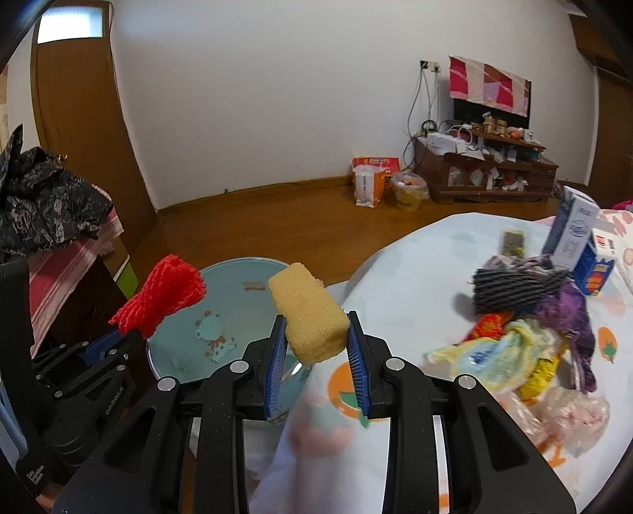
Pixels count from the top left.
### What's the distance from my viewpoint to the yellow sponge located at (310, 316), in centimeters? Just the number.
11.4

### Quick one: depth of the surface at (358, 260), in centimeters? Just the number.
127.5

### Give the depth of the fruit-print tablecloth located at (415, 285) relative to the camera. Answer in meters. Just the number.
0.257

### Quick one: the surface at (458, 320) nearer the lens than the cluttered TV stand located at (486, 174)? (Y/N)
Y

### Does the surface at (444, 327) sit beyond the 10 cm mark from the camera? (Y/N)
Y

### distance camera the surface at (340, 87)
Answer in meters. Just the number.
1.475

